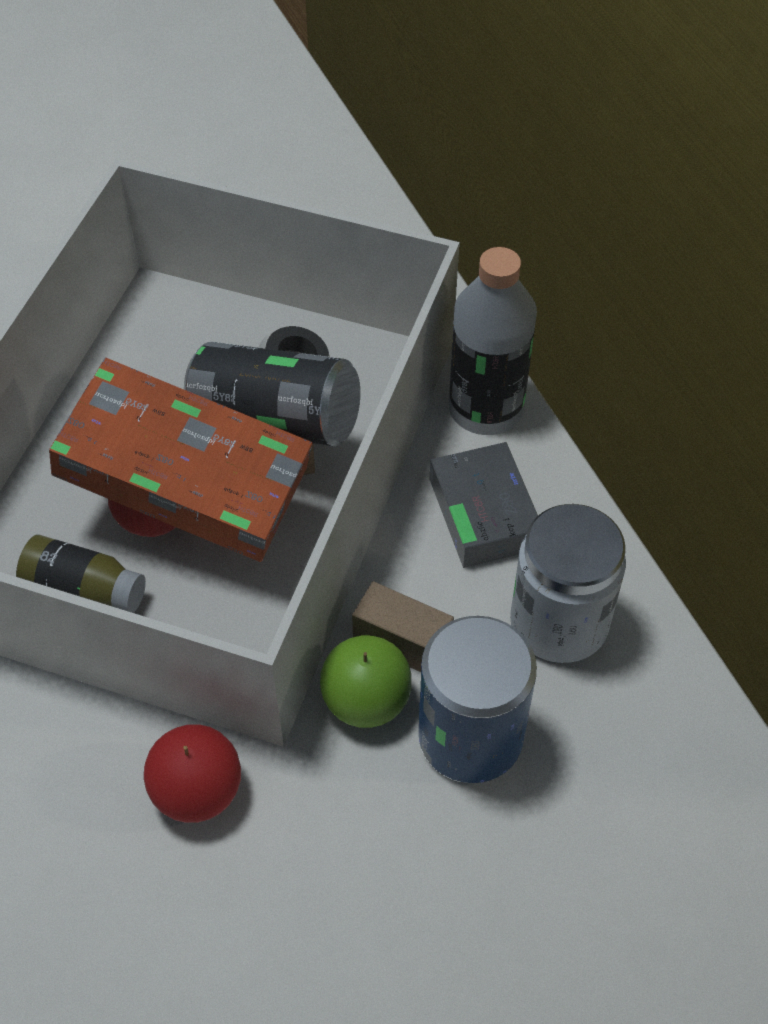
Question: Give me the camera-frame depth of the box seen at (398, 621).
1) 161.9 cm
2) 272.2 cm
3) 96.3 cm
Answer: 3

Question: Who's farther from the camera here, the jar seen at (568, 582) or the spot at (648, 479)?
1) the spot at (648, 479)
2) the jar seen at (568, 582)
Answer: 1

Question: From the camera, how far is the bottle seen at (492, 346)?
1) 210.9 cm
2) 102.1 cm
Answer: 2

